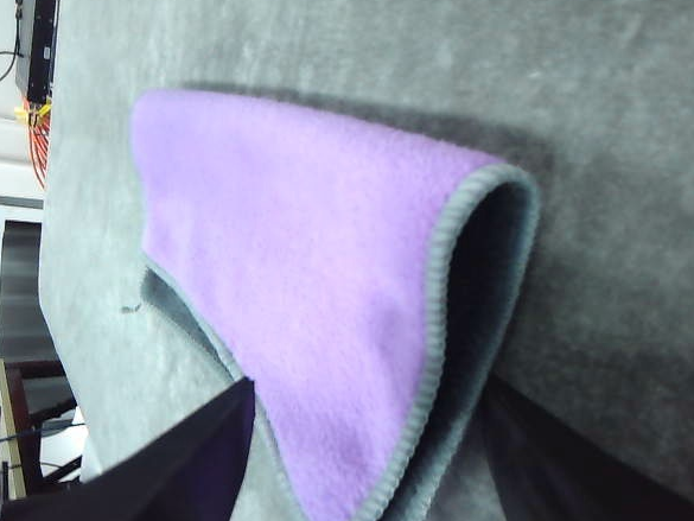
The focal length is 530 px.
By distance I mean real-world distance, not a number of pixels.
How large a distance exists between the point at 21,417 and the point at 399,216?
4.115ft

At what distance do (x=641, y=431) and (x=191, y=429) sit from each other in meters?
0.081

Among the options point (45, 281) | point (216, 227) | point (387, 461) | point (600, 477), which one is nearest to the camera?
point (600, 477)

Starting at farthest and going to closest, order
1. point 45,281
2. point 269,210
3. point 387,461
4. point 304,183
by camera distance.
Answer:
point 45,281
point 269,210
point 304,183
point 387,461

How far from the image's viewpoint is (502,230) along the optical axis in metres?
0.114

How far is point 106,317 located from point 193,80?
0.221 metres

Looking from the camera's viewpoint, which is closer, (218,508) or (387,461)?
(218,508)

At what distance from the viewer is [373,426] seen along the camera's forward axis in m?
0.132

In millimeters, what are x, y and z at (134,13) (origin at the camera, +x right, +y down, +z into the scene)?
(-155, -181, 403)

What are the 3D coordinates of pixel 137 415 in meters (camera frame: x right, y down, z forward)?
(-0.134, 0.099, 0.348)

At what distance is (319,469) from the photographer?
147mm

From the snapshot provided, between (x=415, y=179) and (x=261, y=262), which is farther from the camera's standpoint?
(x=261, y=262)

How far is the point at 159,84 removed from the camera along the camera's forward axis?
0.345 meters

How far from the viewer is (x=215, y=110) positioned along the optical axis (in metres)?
0.221

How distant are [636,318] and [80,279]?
0.520 m

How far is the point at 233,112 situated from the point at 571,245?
0.473 feet

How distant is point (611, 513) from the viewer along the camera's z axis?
0.231 feet

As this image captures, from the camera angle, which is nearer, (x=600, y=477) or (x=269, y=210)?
(x=600, y=477)

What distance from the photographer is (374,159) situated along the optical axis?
0.133m

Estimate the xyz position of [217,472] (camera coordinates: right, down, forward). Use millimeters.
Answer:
(-24, 39, 100)

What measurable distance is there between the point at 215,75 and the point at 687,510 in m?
0.259

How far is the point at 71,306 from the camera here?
546 millimetres

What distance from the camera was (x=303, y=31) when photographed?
0.659ft
